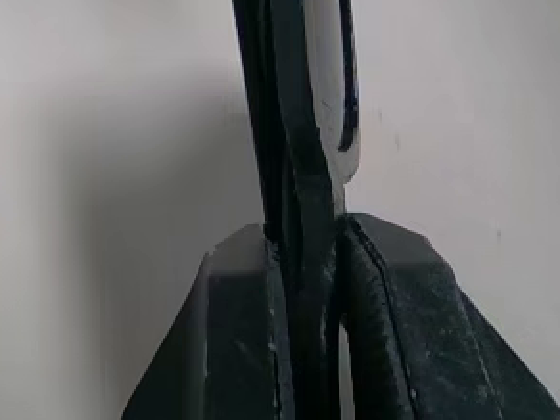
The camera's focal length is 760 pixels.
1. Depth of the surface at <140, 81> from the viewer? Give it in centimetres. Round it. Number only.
16
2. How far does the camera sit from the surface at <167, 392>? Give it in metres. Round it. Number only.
0.07
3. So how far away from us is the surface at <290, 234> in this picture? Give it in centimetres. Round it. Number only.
9
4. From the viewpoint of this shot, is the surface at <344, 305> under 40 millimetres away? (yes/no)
No.
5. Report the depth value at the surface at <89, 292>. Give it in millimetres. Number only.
145
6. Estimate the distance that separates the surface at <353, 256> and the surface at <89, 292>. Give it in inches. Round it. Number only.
3
